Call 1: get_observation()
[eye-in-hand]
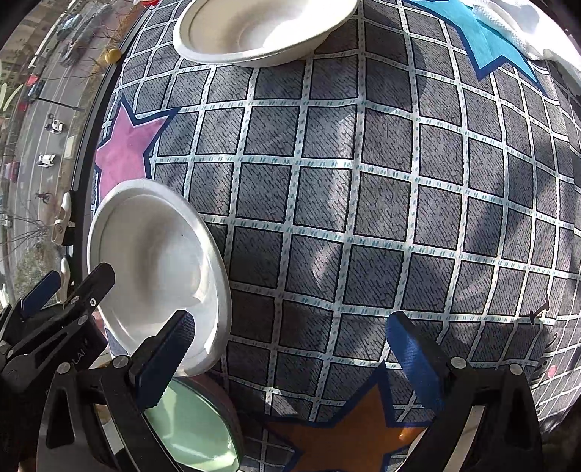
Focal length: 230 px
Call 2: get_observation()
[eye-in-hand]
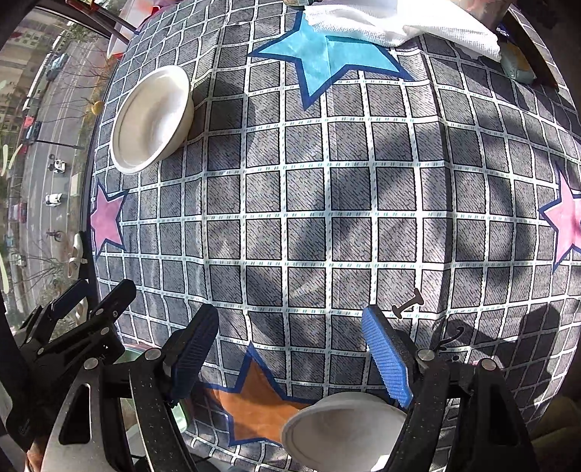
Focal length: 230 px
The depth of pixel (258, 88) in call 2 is 0.20 m.
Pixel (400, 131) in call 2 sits 0.17 m from the camera.
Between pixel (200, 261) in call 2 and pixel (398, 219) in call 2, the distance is 0.19 m.
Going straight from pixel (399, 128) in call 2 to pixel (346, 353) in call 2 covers 0.20 m.
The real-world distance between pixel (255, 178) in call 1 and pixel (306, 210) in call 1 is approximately 0.05 m.
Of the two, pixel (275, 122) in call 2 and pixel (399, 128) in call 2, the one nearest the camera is pixel (399, 128) in call 2.
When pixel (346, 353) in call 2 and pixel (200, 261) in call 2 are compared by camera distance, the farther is pixel (200, 261) in call 2.
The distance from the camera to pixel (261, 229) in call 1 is 0.18 m.
